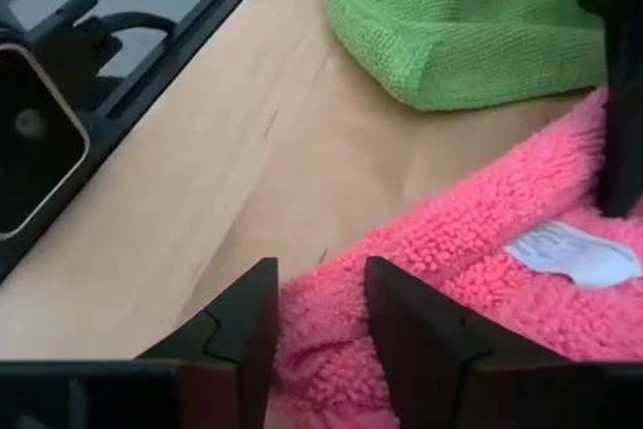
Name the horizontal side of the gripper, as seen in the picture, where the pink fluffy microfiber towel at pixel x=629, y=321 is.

Right

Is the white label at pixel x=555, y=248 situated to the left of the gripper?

No

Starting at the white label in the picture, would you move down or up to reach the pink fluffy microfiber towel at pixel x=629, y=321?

Down

